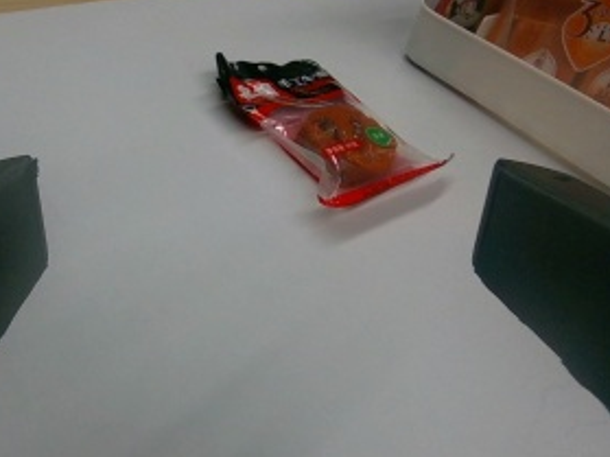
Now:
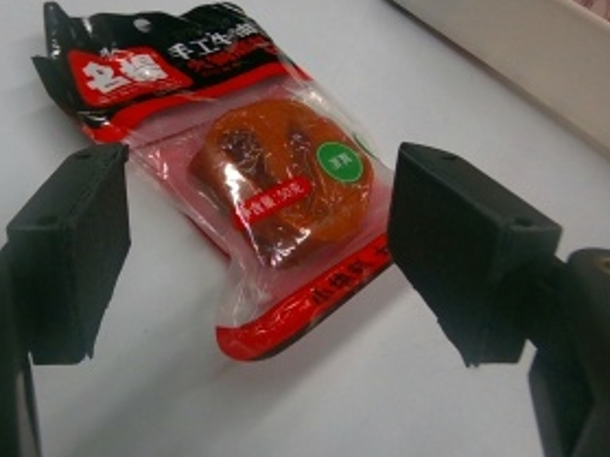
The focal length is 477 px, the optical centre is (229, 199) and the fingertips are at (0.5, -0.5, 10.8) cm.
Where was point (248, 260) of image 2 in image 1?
[331, 172]
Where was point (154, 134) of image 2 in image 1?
[277, 118]
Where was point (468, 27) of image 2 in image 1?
[463, 78]
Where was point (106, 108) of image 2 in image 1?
[251, 104]
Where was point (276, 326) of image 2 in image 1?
[346, 200]
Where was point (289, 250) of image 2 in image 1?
[351, 170]
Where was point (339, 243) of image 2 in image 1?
[378, 173]
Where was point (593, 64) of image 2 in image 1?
[541, 98]
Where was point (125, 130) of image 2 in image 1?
[263, 115]
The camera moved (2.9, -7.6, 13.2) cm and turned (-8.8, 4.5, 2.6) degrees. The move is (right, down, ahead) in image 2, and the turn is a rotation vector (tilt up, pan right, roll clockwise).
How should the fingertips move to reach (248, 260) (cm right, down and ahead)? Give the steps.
Match in image 1: (331, 172)
Lens distortion: small
Corrected for the turn = (331, 172) rotated by (8.8, -4.5, -2.6) degrees = (291, 94)
Parallax in y = 94 - 260 = -166 px
Pixels from centre = 94 - 199 = -105 px
Depth = (focal length × move down - pixels from centre × move ahead) / parallax = (477 × (-7.6) - (-105) × 13.2) / (-166) = (-3625.2 - (-1386)) / (-166) = -2239.2 / (-166) = 13.5 cm
Right of the camera = (x - centre x) × depth / focal length = (248 - 229) × 13.5 / 477 = 0.5 cm
Down from the camera = (y - centre y) × depth / focal length = (260 - 199) × 13.5 / 477 = 1.7 cm
From the fingertips = (right, down, depth) - fingertips = (0.5, 1.7, 13.5) - (0.5, -0.5, 10.8) = (0.0, 2.2, 2.7) cm
Between the fingers? no
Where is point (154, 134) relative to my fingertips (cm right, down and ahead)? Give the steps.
Match in image 1: (277, 118)
Lens distortion: small
Corrected for the turn = (277, 118) rotated by (8.8, -4.5, -2.6) degrees = (235, 39)
Parallax in y = 39 - 134 = -95 px
Pixels from centre = 39 - 199 = -160 px
Depth = (focal length × move down - pixels from centre × move ahead) / parallax = (477 × (-7.6) - (-160) × 13.2) / (-95) = (-3625.2 - (-2112)) / (-95) = -1513.2 / (-95) = 15.9 cm
Right of the camera = (x - centre x) × depth / focal length = (154 - 229) × 15.9 / 477 = -2.5 cm
Down from the camera = (y - centre y) × depth / focal length = (134 - 199) × 15.9 / 477 = -2.2 cm
From the fingertips = (right, down, depth) - fingertips = (-2.5, -2.2, 15.9) - (0.5, -0.5, 10.8) = (-3.0, -1.7, 5.1) cm
Between the fingers? no
